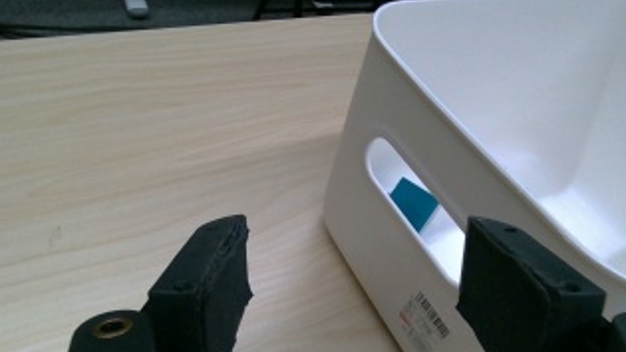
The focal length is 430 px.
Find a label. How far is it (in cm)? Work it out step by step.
Position in the image: (424, 327)
Opposite edges: (406, 303), (436, 345)
Apparent size = sqrt((436 - 406)**2 + (345 - 303)**2) = 52 px
True size ~ 2.6 cm
Depth = focal length * true size / apparent size = 430 * 2.6 / 52 = 21.5 cm
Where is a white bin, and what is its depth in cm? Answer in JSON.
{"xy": [493, 114], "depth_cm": 34.6}
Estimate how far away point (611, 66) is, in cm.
33.1
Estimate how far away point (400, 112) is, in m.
0.190
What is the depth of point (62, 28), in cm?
139.7
